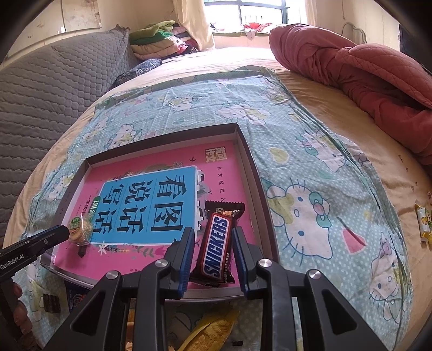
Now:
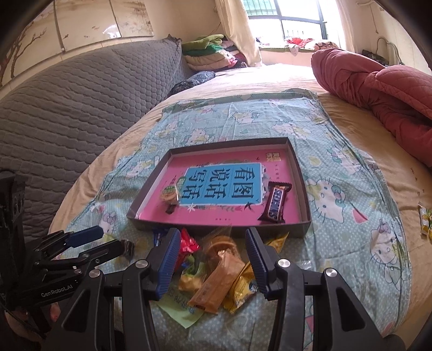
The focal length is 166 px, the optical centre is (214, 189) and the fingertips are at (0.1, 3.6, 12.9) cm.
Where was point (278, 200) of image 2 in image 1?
[220, 241]
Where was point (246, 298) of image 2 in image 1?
out of view
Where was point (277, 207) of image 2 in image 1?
[218, 255]
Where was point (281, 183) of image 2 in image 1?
[226, 203]
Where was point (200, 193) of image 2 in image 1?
[113, 224]
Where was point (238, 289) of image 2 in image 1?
out of view
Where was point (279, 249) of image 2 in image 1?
[224, 336]
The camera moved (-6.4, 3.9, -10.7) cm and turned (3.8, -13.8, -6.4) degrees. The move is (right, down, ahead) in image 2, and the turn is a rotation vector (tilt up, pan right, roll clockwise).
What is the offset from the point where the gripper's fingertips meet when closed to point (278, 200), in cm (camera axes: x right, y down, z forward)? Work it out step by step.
Same point in image 1: (220, 241)
Lens distortion: small
Without the rotation = (220, 241) rotated by (-3.8, 13.8, 6.4) degrees = (255, 258)
Shift in y = 258 - 200 = 58 px
Pixels from centre = 258 - 189 = 69 px
Depth = (focal length * move down - pixels from centre * move ahead) / shift = (166 * 3.9 - 69 * (-10.7)) / 58 = (647.4 - (-738.3)) / 58 = 1385.7 / 58 = 23.9 cm
Right of the camera ≈ 9.7 cm
Down from the camera ≈ 1.7 cm
From the fingertips = (right, down, depth) - fingertips = (9.7, 1.7, 23.9) - (0.1, 3.6, 12.9) = (9.6, -1.9, 11.0) cm
Between the fingers? no
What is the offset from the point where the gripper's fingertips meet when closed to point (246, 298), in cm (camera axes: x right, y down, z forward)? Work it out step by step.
Same point in image 1: out of view, so can't triangulate
Depth by eye ≈ 15.7 cm
Right of the camera ≈ 3.6 cm
Down from the camera ≈ 12.4 cm
From the fingertips = (right, down, depth) - fingertips = (3.6, 12.4, 15.7) - (0.1, 3.6, 12.9) = (3.5, 8.8, 2.8) cm
Between the fingers? no
